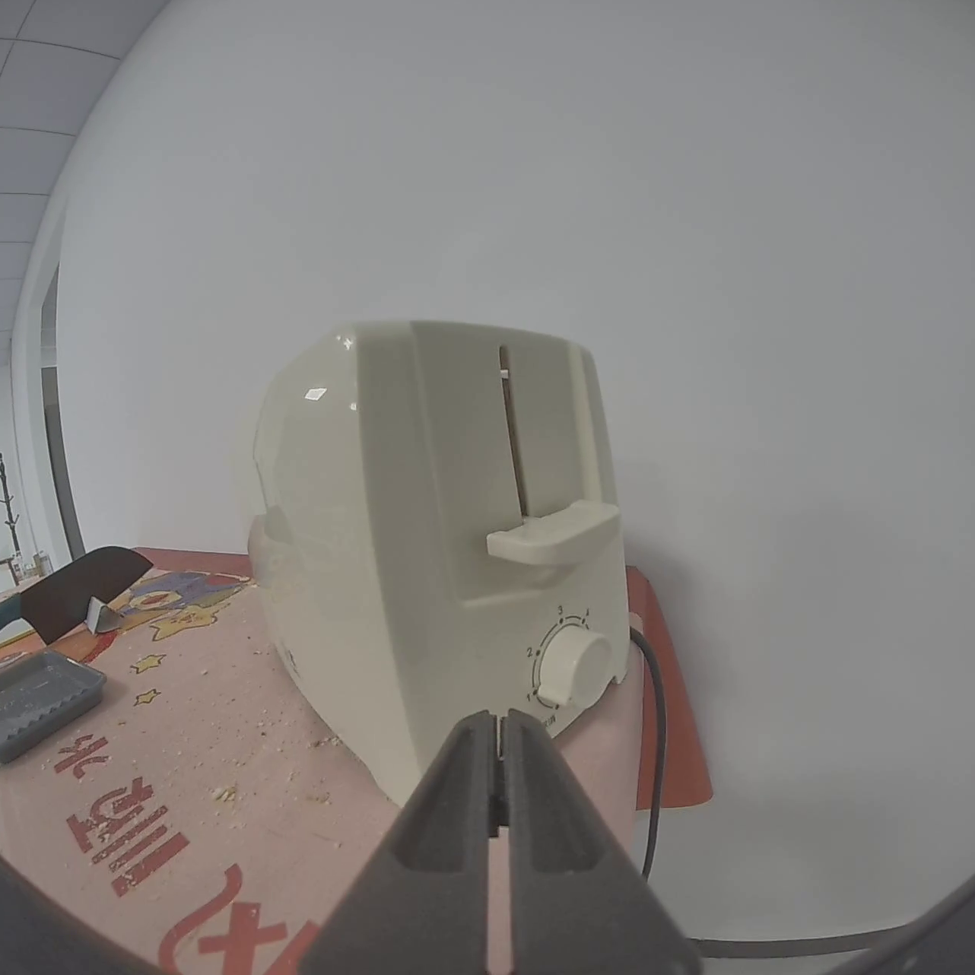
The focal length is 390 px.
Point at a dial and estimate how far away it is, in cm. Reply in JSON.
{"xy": [568, 666], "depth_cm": 12.7}
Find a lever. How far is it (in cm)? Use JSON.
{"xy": [554, 529], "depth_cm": 12.2}
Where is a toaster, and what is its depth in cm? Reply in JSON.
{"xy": [427, 538], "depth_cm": 10.7}
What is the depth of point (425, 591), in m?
0.107
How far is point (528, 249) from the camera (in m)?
0.306
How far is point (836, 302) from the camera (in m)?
0.220
